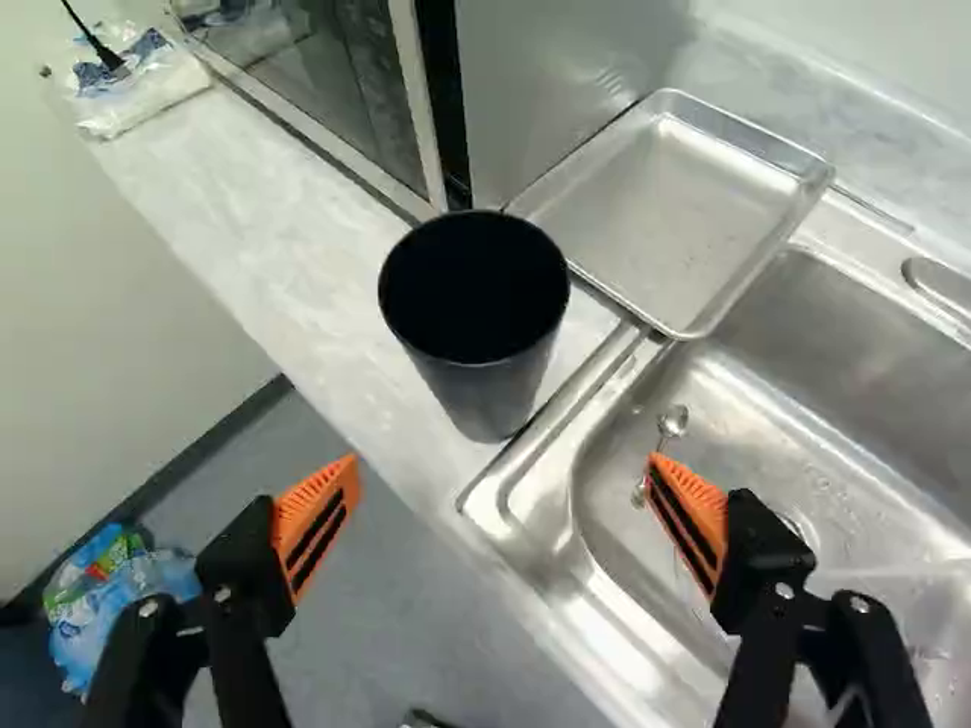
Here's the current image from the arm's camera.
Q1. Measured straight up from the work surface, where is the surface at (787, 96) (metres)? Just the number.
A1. 0.052

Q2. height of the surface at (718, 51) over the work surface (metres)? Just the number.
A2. 0.064

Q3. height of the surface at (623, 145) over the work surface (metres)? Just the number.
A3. 0.000

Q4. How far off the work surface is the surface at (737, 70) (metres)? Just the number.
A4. 0.055

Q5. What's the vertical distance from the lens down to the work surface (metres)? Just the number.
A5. 0.307

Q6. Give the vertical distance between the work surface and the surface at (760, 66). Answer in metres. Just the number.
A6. 0.067

